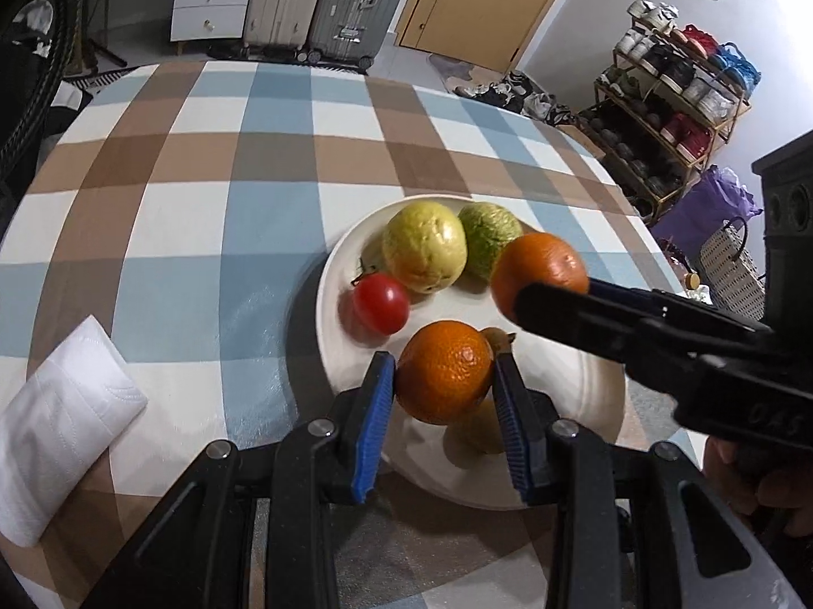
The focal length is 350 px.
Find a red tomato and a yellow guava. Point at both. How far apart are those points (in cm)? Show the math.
Red tomato: at (381, 303), depth ≈ 16.2 cm
Yellow guava: at (424, 246), depth ≈ 17.5 cm
Gap across the image ≈ 3.4 cm
Depth gap = 17.5 - 16.2 = 1.3 cm
Distance = √(gap across the image² + depth gap²) = √(3.4² + 1.3²) = 3.6 cm
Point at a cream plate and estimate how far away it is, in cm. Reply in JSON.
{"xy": [588, 386], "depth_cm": 21.3}
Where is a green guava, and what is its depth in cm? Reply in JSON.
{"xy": [487, 239], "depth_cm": 20.3}
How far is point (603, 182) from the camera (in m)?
0.462
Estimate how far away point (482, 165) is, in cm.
33.9
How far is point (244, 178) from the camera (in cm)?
20.9
